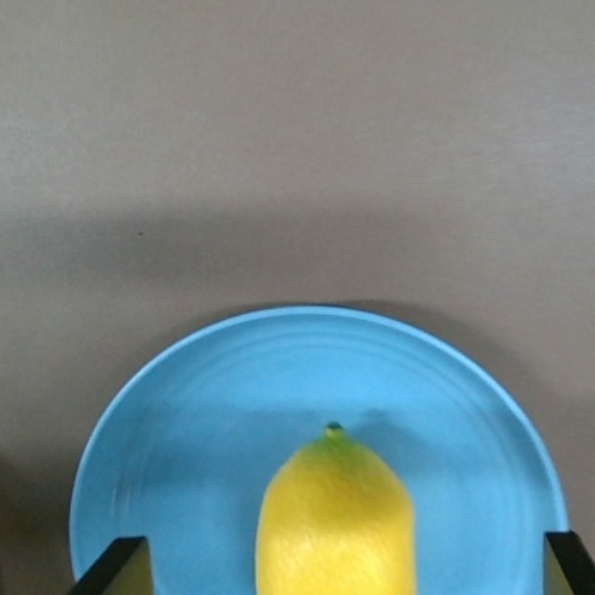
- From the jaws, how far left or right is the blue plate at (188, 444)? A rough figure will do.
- Left: 7 centimeters.
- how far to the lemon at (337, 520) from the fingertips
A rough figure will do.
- 6 centimeters.
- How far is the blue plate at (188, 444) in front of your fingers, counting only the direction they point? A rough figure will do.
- 11 centimeters.
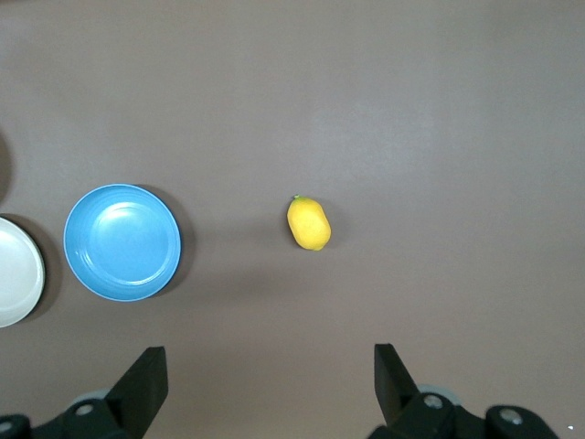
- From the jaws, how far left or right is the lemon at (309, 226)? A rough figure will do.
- Right: 4 centimeters.
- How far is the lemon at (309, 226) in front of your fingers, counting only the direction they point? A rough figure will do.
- 37 centimeters.
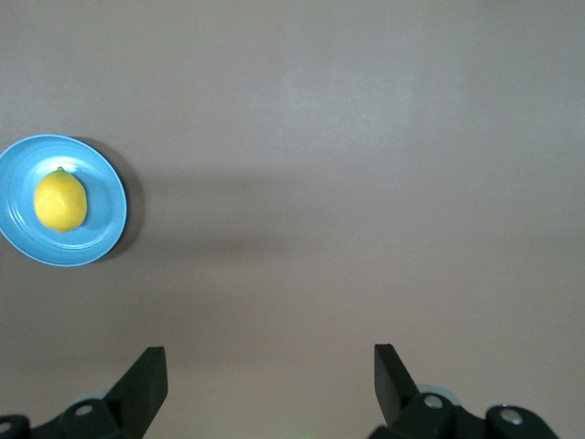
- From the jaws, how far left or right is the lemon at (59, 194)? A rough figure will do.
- Left: 30 centimeters.
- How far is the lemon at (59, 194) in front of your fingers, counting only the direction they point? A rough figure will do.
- 32 centimeters.
